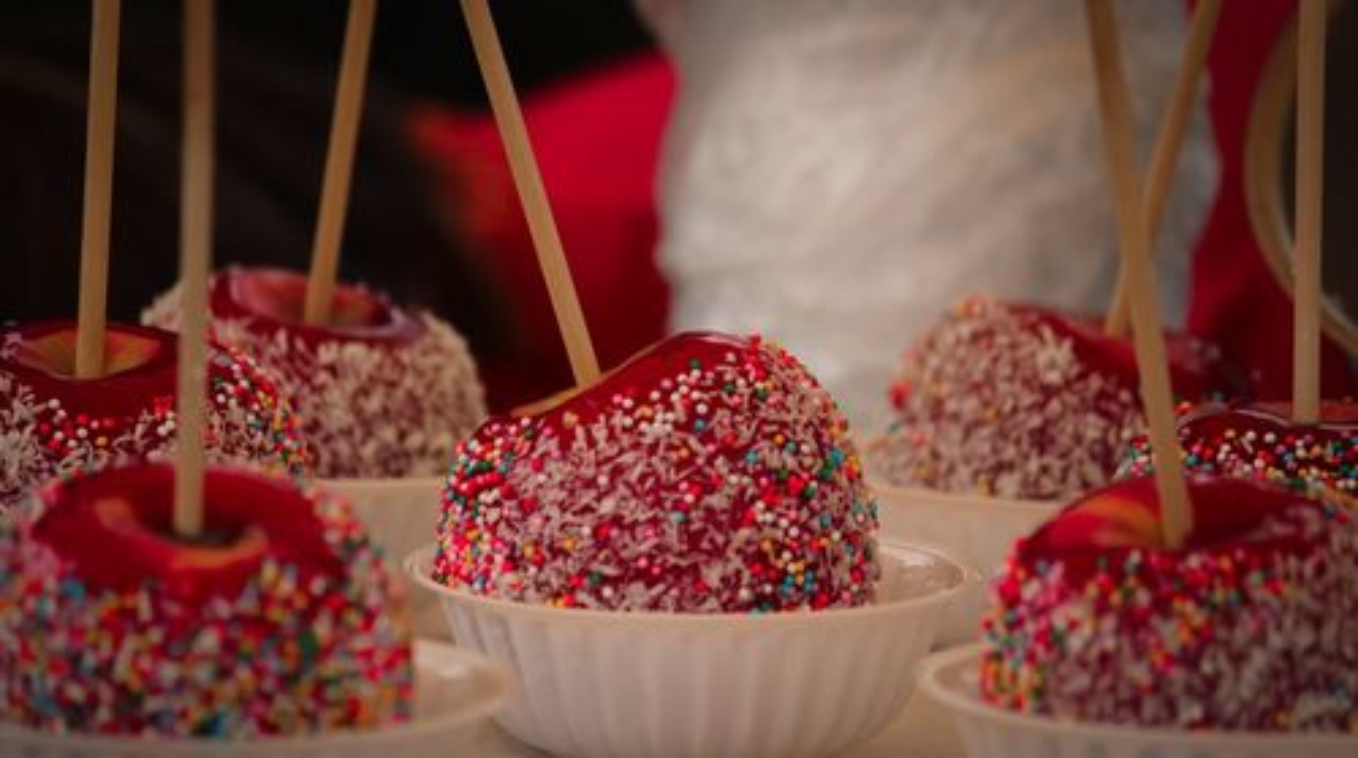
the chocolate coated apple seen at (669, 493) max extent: 7cm
